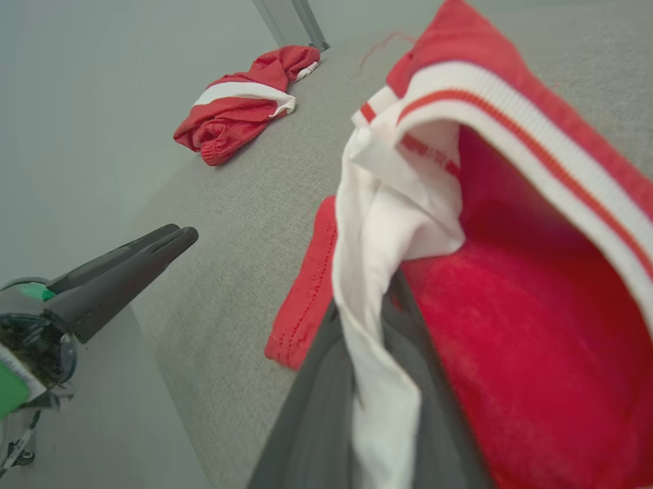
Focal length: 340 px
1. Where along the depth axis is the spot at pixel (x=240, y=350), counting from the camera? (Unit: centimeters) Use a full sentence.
Seen from the camera, the spot at pixel (x=240, y=350) lies at a depth of 19.8 cm.
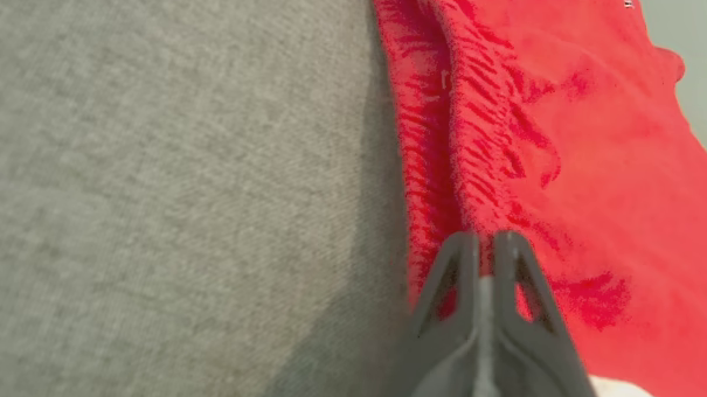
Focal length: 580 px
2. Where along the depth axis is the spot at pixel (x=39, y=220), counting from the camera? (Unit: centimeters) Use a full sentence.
Seen from the camera, the spot at pixel (x=39, y=220) lies at a depth of 8.6 cm.
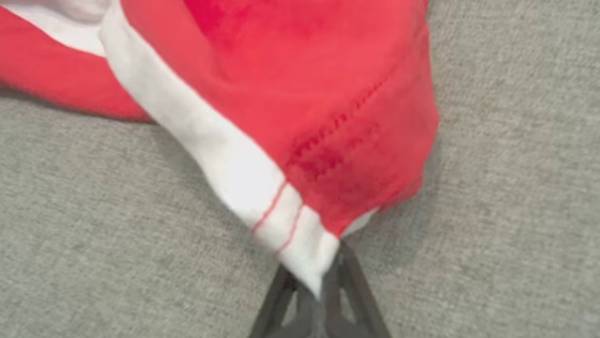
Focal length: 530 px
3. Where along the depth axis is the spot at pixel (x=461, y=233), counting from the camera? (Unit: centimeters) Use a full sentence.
Seen from the camera, the spot at pixel (x=461, y=233) lies at a depth of 10.4 cm.
